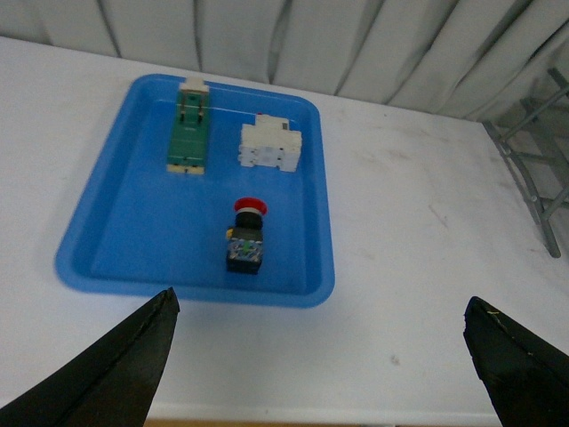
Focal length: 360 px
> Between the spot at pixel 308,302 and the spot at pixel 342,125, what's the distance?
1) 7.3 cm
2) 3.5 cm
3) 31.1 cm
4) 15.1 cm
3
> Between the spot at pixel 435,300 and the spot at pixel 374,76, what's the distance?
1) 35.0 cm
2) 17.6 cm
1
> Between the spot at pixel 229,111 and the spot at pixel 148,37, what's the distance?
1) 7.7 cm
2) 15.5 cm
2
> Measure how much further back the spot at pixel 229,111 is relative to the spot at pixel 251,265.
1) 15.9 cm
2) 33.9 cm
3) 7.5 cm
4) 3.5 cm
1
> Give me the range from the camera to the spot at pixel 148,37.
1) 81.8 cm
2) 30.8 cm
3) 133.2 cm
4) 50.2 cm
4
